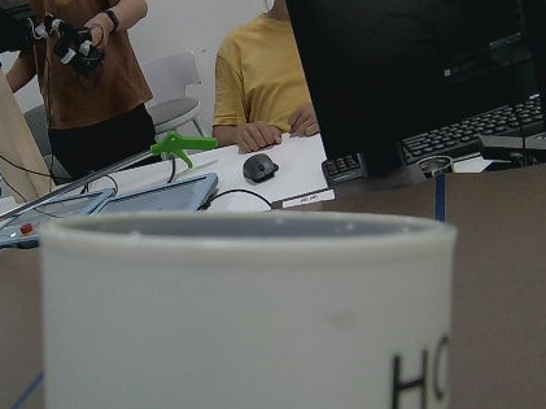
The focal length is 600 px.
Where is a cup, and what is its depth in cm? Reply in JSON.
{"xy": [235, 371], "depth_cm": 10.9}
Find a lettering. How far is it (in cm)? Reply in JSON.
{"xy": [427, 390], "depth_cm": 13.0}
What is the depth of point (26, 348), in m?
0.720
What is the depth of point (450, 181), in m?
0.720
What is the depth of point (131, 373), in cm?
11.3
